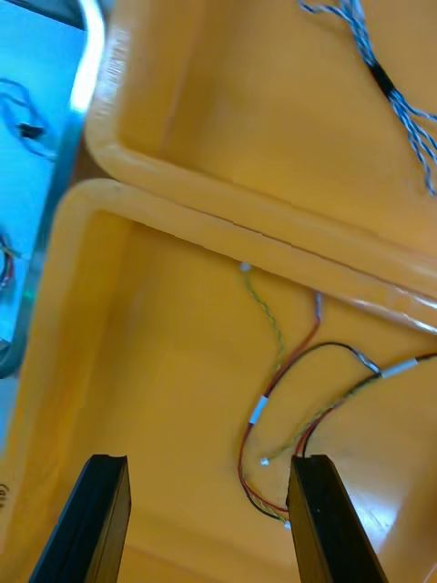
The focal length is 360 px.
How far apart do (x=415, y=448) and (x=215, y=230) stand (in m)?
0.220

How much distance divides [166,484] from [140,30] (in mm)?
295

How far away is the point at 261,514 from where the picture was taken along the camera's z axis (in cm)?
28.0

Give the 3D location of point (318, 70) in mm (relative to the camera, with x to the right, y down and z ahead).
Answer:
(62, -128, 206)

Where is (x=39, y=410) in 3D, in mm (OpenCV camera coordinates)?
(-99, 69, 206)

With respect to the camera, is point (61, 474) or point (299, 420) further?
point (61, 474)

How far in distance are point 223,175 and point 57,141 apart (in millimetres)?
109

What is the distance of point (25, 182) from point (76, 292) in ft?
0.329

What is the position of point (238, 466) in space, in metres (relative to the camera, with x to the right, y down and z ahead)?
(0.021, 0.132, 0.268)

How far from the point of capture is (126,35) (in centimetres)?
15.5

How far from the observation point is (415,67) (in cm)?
20.0

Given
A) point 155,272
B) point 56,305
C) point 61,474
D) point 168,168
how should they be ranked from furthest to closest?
point 61,474 → point 155,272 → point 56,305 → point 168,168

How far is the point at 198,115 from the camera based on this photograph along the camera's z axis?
0.719 feet

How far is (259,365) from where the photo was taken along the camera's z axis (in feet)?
0.826

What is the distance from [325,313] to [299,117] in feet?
0.406

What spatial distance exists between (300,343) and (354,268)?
0.294ft

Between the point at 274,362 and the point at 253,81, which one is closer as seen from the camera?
the point at 253,81

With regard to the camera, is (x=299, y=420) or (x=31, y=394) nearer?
(x=31, y=394)

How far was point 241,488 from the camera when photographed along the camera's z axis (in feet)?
0.906

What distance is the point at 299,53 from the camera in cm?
20.5

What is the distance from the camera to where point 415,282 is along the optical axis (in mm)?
167

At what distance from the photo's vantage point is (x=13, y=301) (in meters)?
0.258

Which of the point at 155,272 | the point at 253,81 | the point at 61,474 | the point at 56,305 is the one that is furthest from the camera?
the point at 61,474
